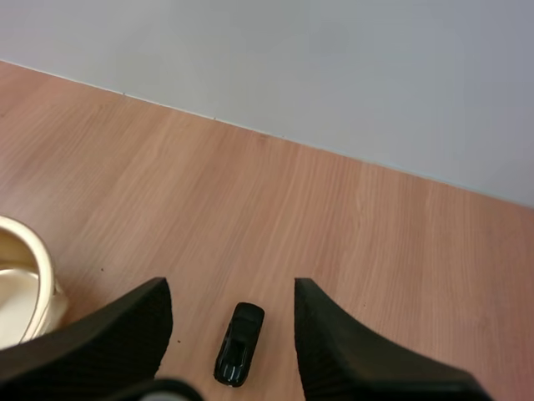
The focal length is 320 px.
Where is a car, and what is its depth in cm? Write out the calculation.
Location: (234, 358)
Opposite edges: (227, 384), (250, 303)
Span in pixels = √((250 - 227)² + (384 - 303)²) = 84 px
Real span ≈ 6.6 cm
Depth = focal length · real span / span in pixels = 320 · 6.6 / 84 = 25.1 cm
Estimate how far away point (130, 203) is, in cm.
35.7
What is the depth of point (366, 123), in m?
0.37
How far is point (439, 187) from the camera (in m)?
0.40
